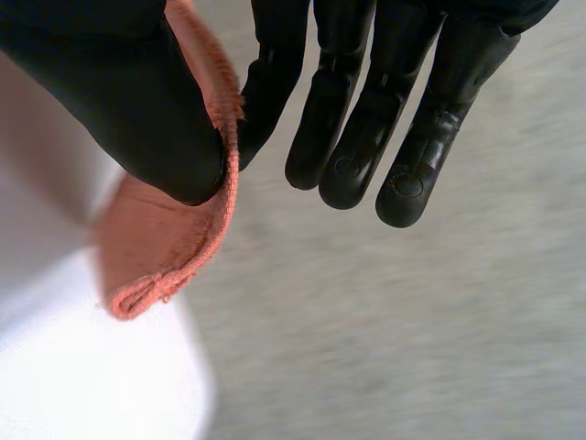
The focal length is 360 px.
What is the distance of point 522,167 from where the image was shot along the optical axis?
0.538 m

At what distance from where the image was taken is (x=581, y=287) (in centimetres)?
55.9

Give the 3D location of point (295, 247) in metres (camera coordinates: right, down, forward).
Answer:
(0.009, 0.048, 0.575)

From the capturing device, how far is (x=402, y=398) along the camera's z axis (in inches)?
23.90

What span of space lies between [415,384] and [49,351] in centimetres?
53.6

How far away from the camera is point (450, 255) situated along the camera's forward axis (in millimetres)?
564

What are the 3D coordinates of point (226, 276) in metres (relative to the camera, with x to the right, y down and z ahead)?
(-0.103, 0.097, 0.589)

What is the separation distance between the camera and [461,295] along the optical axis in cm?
57.3

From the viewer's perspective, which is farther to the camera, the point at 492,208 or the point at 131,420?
the point at 492,208

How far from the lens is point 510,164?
21.18 inches

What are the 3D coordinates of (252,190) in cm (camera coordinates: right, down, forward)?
(-5.9, -4.2, 56.4)

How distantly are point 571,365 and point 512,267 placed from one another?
19.5 cm

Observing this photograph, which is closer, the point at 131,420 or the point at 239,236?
the point at 131,420

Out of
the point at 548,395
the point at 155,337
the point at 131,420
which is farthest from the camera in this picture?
the point at 548,395

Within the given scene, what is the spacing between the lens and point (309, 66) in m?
0.529

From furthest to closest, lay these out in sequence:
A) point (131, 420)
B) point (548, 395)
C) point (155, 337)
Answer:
1. point (548, 395)
2. point (155, 337)
3. point (131, 420)

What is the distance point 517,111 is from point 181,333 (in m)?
0.610

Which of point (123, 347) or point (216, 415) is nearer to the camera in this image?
point (123, 347)

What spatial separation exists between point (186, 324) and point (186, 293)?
0.166 ft

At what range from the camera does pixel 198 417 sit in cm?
53.9

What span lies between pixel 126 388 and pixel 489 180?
561 millimetres

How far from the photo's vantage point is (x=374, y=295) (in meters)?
0.581

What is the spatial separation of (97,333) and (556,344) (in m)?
0.668
